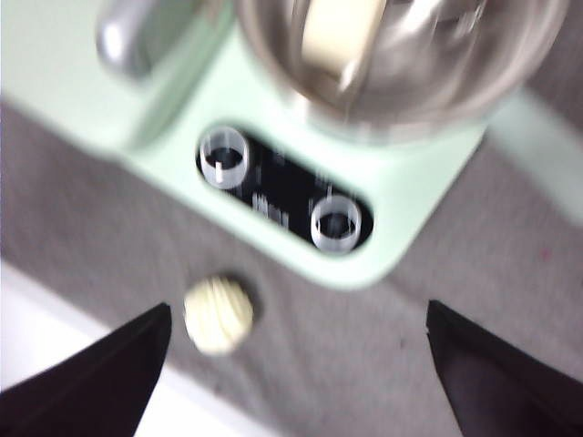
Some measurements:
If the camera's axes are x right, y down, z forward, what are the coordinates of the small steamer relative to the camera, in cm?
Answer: (5.9, -9.3, 23.6)
